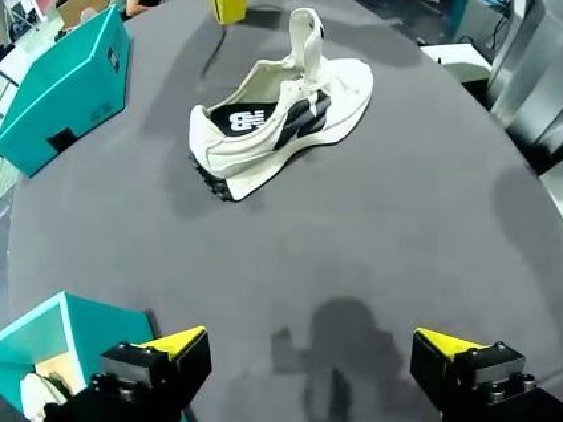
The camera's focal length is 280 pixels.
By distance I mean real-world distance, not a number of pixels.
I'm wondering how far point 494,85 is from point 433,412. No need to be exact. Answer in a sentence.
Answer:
The distance of point 433,412 from point 494,85 is about 0.88 meters.
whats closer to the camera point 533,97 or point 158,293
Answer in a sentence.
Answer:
Between point 533,97 and point 158,293, the lens is nearest to point 158,293.
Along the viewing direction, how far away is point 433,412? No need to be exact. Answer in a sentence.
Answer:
The scene depth at point 433,412 is 0.22 meters.
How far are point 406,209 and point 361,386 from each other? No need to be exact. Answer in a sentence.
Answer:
The estimated distance from point 361,386 to point 406,209 is 0.22 meters.
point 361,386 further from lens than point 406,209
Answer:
no
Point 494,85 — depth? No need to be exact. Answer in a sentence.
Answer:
Looking through the camera, point 494,85 is about 0.61 meters away.
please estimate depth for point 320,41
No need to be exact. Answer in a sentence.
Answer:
Point 320,41 lies at roughly 0.26 meters from the camera.
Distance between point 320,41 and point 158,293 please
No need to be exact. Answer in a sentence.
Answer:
The direct distance between point 320,41 and point 158,293 works out to 0.34 meters.
